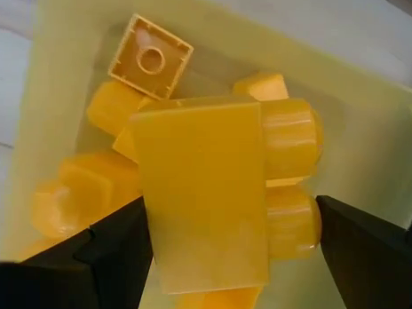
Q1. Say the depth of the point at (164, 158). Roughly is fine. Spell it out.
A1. Nine centimetres.

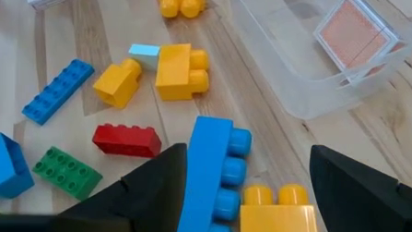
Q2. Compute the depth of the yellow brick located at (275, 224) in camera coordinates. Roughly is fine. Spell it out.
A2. Twenty-five centimetres.

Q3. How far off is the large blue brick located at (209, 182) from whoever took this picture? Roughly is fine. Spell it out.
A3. Twenty-eight centimetres.

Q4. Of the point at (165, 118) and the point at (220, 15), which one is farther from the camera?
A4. The point at (220, 15).

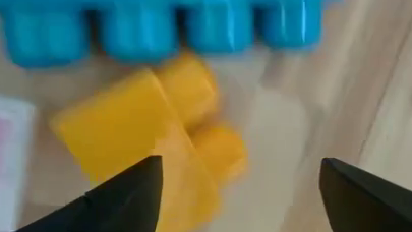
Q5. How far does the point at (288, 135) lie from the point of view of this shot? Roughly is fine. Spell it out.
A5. Seventeen centimetres.

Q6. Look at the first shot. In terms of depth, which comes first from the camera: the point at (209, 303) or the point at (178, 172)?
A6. The point at (178, 172).

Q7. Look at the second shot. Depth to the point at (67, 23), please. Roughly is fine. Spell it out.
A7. Forty-seven centimetres.

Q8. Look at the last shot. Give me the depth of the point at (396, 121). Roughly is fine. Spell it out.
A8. Twenty centimetres.

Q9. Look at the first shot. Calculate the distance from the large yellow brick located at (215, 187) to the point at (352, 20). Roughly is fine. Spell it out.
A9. Sixteen centimetres.

